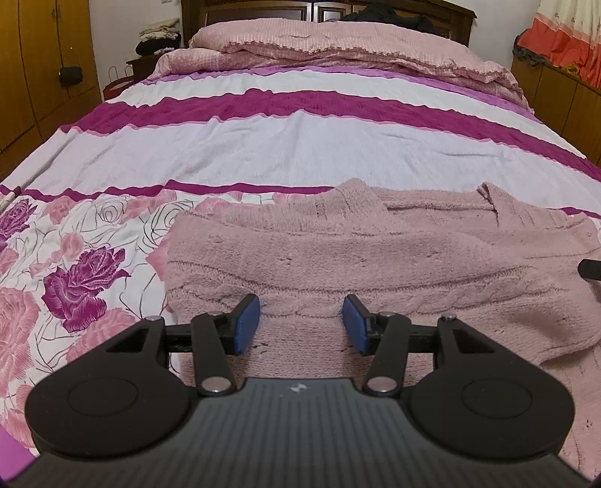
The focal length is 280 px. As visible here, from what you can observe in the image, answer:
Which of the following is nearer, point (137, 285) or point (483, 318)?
point (483, 318)

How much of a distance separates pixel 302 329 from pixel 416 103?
617 millimetres

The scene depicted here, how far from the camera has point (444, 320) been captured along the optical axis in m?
0.093

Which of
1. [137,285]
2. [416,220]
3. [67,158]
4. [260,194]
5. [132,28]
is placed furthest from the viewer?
[132,28]

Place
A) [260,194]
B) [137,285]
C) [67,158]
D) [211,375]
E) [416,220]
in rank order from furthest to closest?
[67,158]
[260,194]
[416,220]
[137,285]
[211,375]

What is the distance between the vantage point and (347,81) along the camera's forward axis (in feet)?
2.164

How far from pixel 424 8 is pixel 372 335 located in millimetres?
2214

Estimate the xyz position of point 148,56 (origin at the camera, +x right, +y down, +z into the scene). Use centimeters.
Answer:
(-102.5, -120.8, 140.3)

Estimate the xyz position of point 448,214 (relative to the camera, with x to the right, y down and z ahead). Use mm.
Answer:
(141, -19, 240)

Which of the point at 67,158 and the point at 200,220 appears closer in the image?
the point at 200,220

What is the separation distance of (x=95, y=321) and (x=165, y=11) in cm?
232.0

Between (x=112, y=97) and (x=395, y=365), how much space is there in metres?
2.110

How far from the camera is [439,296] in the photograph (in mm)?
157

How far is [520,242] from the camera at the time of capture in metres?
0.210

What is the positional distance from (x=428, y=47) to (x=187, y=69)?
1063mm

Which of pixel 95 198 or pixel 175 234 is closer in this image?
pixel 175 234

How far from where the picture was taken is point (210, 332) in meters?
0.087

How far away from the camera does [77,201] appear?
0.821 feet

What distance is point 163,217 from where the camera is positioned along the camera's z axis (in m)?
0.228

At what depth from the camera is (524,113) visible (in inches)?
31.70

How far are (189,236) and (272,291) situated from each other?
0.220ft

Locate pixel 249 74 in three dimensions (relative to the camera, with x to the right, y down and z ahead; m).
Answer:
(-0.148, -0.468, 0.714)

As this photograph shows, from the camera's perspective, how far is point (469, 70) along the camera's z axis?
0.843 meters
